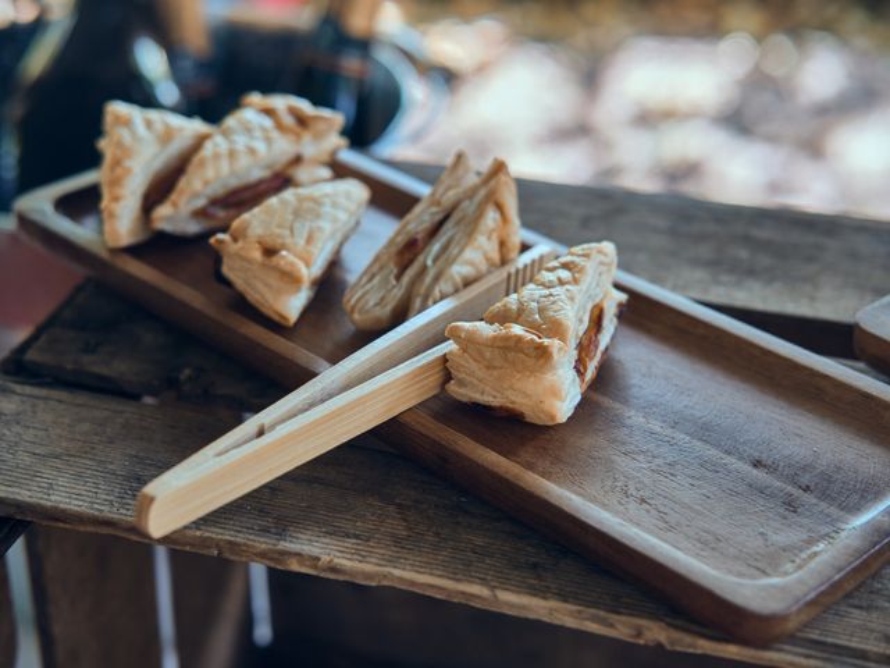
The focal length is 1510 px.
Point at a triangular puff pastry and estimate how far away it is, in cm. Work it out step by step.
Pixel: (252, 162)
Edge pixels: (153, 226), (335, 112)
Size in pixels = sqrt((335 - 153)^2 + (226 - 112)^2) = 215 px
True size ≈ 10.4 cm
Distance = focal length * true size / size in pixels = 1510 * 10.4 / 215 = 73.0 cm
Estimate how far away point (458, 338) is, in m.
0.599
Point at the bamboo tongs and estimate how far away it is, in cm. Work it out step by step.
Pixel: (324, 408)
Edge pixels: (141, 525), (554, 253)
Size in pixels = sqrt((554 - 141)^2 + (525 - 253)^2) = 495 px
True size ≈ 18.6 cm
Distance = focal length * true size / size in pixels = 1510 * 18.6 / 495 = 56.7 cm
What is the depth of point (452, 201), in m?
0.692
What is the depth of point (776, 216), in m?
0.831
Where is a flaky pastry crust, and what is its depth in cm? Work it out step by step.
Pixel: (540, 340)
Edge pixels: (472, 402), (616, 266)
Size in pixels = sqrt((616 - 472)^2 + (402 - 266)^2) = 198 px
True size ≈ 7.9 cm
Distance = focal length * true size / size in pixels = 1510 * 7.9 / 198 = 60.2 cm
